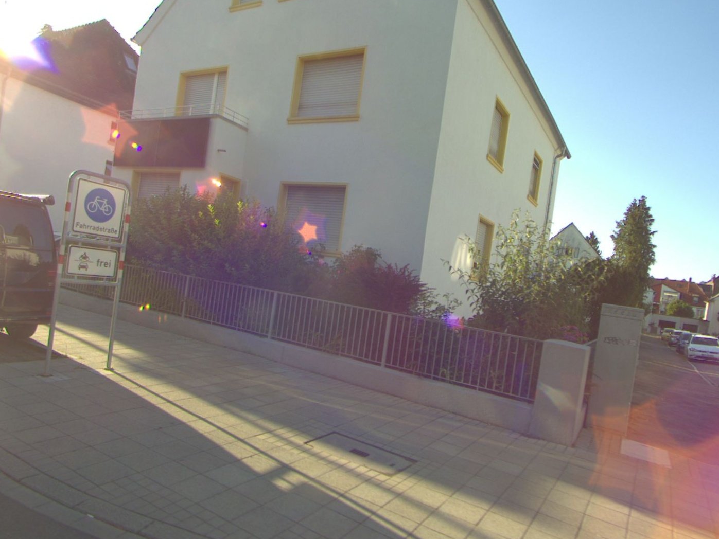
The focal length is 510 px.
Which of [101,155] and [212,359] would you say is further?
[101,155]

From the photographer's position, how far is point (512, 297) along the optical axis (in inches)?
257

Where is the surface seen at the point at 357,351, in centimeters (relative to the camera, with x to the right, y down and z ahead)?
(-3, 119, 766)

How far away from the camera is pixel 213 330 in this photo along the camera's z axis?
8.70 metres

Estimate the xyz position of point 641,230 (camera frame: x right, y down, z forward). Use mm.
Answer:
(29910, -3980, 54239)

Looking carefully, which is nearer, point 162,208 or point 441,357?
point 441,357

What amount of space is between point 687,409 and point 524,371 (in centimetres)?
651

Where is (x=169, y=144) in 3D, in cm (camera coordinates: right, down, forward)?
(-474, -300, 1270)

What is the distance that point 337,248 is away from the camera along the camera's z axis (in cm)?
1128

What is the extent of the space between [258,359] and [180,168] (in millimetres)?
6294

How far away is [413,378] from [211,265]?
13.8ft

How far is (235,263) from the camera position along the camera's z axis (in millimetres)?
8791

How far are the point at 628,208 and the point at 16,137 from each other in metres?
55.9

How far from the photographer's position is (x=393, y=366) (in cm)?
734

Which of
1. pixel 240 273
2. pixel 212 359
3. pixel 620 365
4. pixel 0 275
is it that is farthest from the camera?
pixel 240 273

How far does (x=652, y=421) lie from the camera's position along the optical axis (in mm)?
8236

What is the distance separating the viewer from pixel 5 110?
2037cm

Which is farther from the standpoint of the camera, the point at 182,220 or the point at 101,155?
the point at 101,155

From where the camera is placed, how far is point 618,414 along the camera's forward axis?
6732 millimetres

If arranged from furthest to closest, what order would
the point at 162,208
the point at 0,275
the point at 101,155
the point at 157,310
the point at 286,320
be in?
the point at 101,155, the point at 162,208, the point at 157,310, the point at 286,320, the point at 0,275

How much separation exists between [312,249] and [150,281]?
3.42m

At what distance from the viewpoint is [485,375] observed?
256 inches

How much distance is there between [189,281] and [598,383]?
6923 millimetres
